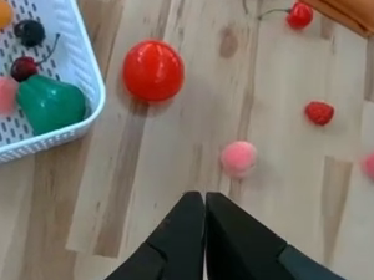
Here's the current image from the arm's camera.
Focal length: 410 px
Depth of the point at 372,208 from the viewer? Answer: About 0.409 m
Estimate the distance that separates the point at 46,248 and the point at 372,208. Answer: About 0.313 m
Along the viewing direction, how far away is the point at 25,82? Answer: About 0.323 m
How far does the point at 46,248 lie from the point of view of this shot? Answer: About 0.328 m
